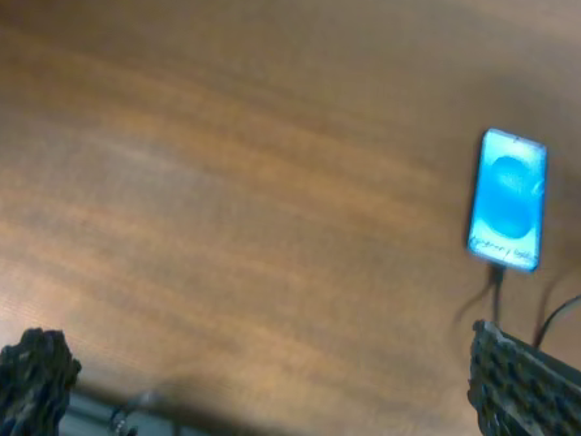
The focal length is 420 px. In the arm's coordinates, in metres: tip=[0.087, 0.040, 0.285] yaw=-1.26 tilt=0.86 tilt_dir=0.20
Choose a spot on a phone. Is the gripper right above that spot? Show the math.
Phone: at (506, 215)
Where the gripper would land: (227, 370)
Offset right in the image ≈ 0.289 m
Offset up in the image ≈ 0.156 m
Image right, in the arm's axes = (cos(yaw), sin(yaw)) = (cos(-1.26), sin(-1.26)) = (0.306, -0.952)
Image up, in the arm's axes = (-sin(yaw), cos(yaw)) = (0.952, 0.306)
Move = offset right × image right + offset up × image up = 0.289 × (0.306, -0.952) + 0.156 × (0.952, 0.306) = (0.237, -0.227) m
Goal = tip + move = (0.087, 0.040) + (0.237, -0.227) = (0.324, -0.187) m
Length of the move = √(0.237² + (-0.227)²) = 0.328 m
Lined up (within 0.02 m)? 0.328 ≥ 0.02, so no
